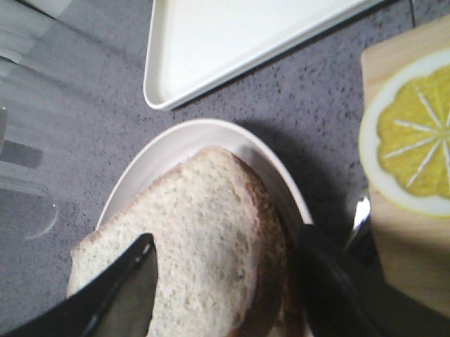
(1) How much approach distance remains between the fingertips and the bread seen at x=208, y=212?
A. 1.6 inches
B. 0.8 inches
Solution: A
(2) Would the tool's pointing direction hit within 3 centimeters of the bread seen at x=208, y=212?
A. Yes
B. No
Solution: A
